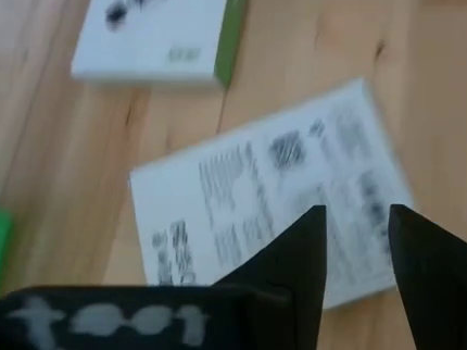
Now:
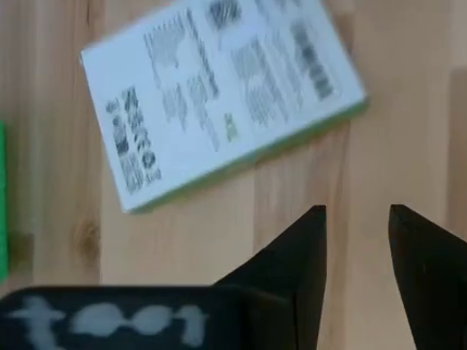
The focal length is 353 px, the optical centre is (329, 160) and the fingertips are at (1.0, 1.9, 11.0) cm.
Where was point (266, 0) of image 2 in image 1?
[333, 144]
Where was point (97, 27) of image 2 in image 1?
[135, 132]
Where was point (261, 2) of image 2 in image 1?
[327, 146]
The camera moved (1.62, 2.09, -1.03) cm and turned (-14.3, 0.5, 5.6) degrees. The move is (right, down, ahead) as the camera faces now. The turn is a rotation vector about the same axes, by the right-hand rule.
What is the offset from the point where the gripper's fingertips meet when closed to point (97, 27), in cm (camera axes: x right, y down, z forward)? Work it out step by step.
Match in image 1: (135, 132)
Lens distortion: small
Corrected for the turn = (135, 132) rotated by (14.3, -0.5, -5.6) degrees = (116, 60)
Shift in y = 60 - 27 = 33 px
Pixels from centre = 60 - 160 = -100 px
Depth = (focal length * move down - pixels from centre * move ahead) / shift = (353 * 2.09 - (-100) * (-1.03)) / 33 = (737.77 - 103) / 33 = 634.77 / 33 = 19.2 cm
Right of the camera ~ -12.8 cm
Down from the camera ~ -7.3 cm
Offset = (right, down, depth) - fingertips = (-12.8, -7.3, 19.2) - (1.0, 1.9, 11.0) = (-13.8, -9.2, 8.2) cm
Between the fingers? no
